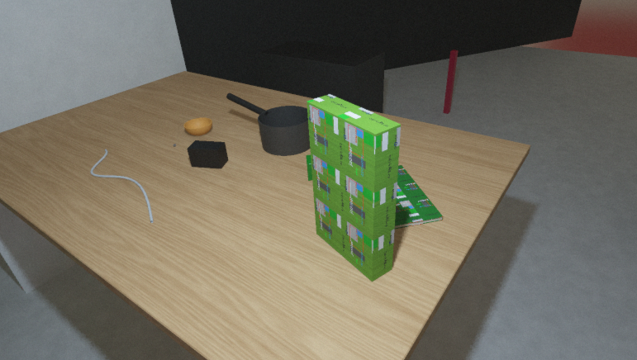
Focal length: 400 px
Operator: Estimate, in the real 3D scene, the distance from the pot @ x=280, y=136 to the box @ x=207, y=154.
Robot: approx. 22 cm
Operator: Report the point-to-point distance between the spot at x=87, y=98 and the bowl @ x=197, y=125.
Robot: approx. 65 cm
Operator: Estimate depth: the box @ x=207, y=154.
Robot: approx. 115 cm
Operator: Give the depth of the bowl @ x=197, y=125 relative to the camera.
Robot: approx. 141 cm
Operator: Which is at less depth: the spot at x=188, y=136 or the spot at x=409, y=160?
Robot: the spot at x=409, y=160
